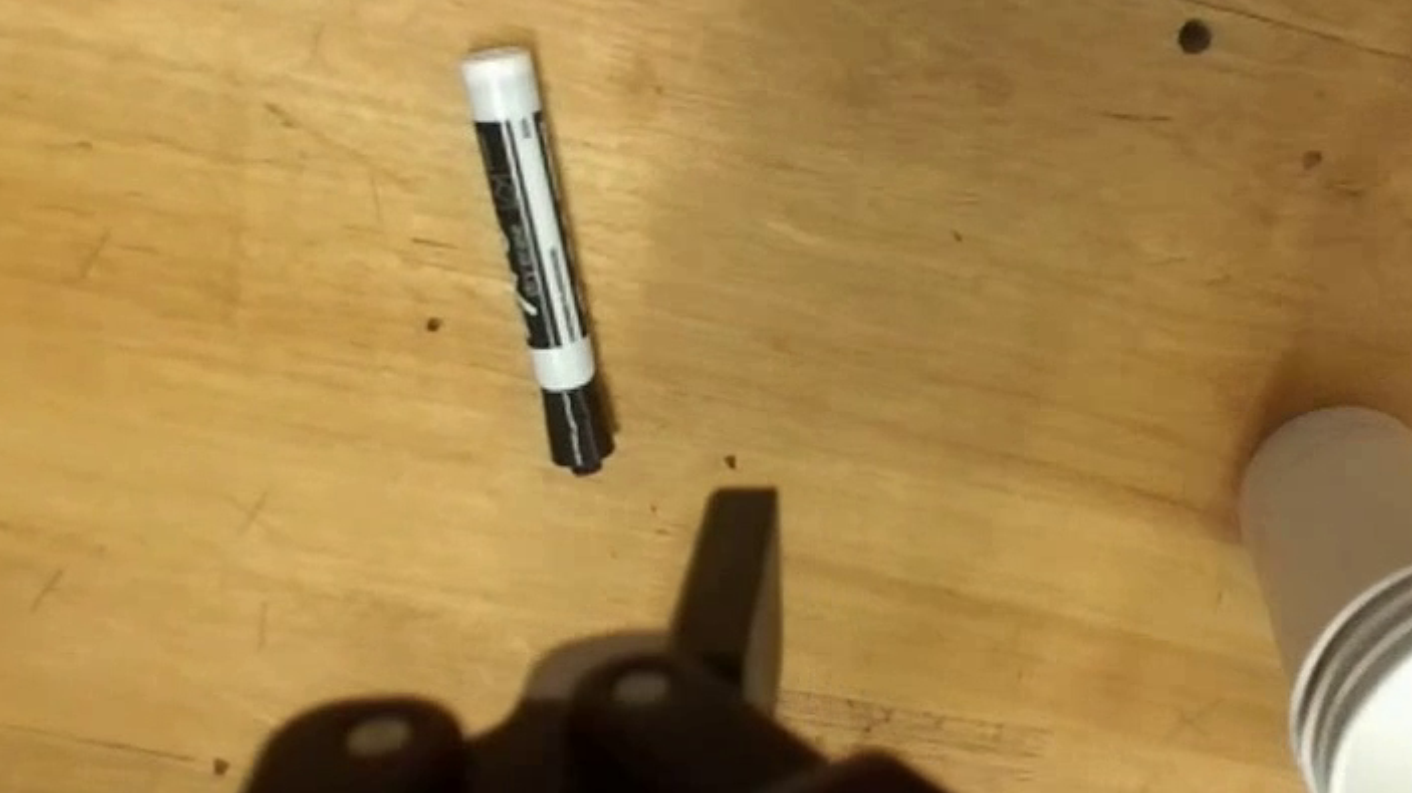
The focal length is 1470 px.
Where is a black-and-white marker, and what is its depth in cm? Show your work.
Position in the image: (541, 263)
Edge pixels: (495, 48), (587, 474)
Apparent size = sqrt((587 - 495)**2 + (474 - 48)**2) = 436 px
Actual size ~ 12.1 cm
Depth = focal length * actual size / apparent size = 1470 * 12.1 / 436 = 40.8 cm
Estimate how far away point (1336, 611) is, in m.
0.338
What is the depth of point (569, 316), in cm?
39.9
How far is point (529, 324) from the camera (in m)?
0.399
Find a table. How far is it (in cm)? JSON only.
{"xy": [211, 213], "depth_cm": 40.0}
